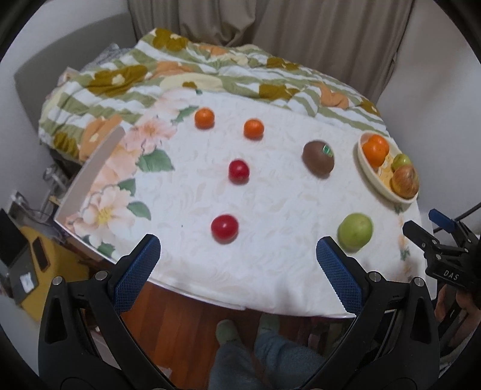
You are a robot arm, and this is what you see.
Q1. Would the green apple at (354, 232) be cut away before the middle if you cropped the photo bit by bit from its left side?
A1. No.

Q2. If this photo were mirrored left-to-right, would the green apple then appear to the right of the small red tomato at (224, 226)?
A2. No.

